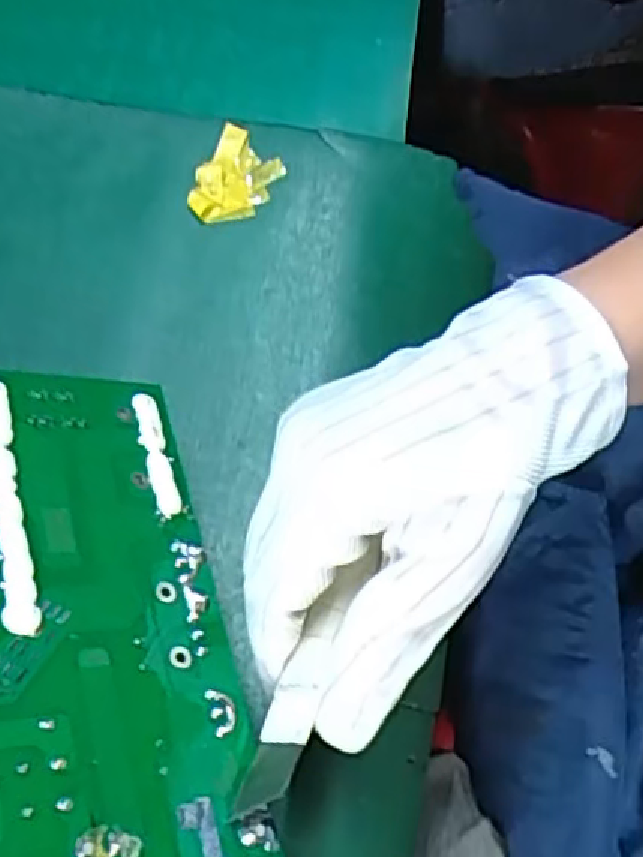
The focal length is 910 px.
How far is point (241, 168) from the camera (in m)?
0.417
